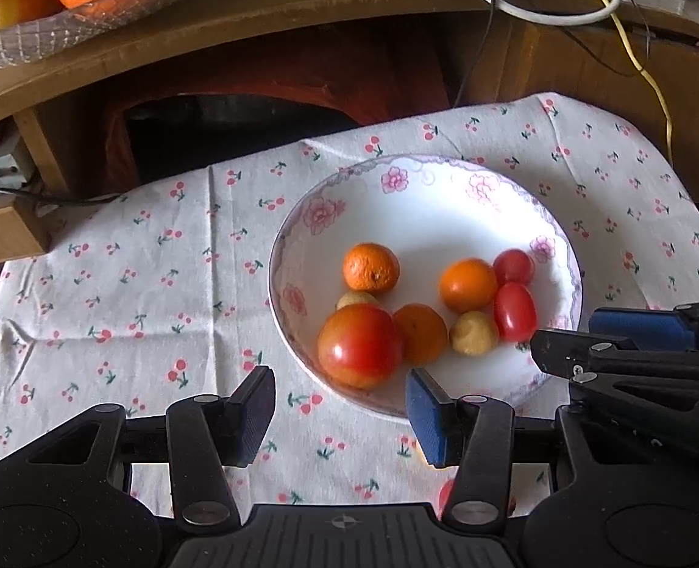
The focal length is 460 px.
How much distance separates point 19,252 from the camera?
0.987 feet

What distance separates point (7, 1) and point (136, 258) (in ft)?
0.69

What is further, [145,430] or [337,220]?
[337,220]

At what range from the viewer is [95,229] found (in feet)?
1.05

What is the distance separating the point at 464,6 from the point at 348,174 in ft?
0.51

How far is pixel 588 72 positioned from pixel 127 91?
41.9 centimetres

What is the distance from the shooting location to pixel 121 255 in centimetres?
30.8

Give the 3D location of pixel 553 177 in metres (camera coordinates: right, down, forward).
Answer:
(0.166, -0.086, 0.337)

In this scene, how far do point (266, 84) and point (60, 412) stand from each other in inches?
11.60

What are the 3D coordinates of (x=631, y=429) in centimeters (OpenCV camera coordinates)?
(6.3, 3.3, 8.5)

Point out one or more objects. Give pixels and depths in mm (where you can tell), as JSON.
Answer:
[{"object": "wooden shelf", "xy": [344, 8], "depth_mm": 261}, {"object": "large red tomato", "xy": [359, 345], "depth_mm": 211}, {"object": "white flowered plate", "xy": [466, 203], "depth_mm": 305}, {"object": "glass dish", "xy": [131, 5]}]

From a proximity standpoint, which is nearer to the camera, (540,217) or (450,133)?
(540,217)

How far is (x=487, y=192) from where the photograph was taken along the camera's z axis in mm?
299

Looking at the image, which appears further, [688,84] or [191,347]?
[688,84]

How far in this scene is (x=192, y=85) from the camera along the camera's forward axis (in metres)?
0.35

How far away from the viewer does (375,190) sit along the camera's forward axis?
307 mm

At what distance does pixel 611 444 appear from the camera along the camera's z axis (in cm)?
7.9

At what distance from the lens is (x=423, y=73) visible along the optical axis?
46.3 cm
